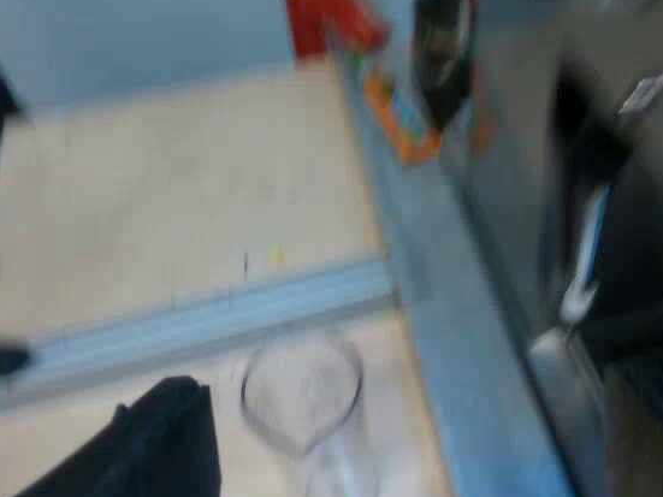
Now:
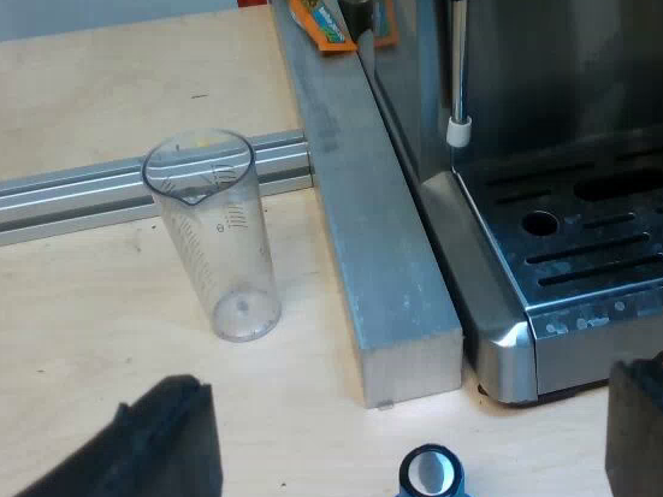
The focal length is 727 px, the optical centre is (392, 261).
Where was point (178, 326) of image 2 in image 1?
out of view
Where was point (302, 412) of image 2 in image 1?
out of view
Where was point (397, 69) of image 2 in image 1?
[500, 211]
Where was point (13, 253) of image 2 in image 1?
[85, 402]
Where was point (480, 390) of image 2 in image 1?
out of view
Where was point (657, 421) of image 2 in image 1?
on the gripper
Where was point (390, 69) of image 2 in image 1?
[489, 201]
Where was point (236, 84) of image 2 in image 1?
[304, 175]
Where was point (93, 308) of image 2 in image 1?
hidden
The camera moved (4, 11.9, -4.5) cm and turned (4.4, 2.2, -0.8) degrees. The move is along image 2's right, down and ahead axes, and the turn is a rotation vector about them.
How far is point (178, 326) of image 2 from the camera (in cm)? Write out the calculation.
In image 1: out of view, so can't triangulate
Estimated depth ≈ 41.9 cm
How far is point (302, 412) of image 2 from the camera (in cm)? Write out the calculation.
In image 1: out of view, so can't triangulate
Estimated depth ≈ 37.7 cm
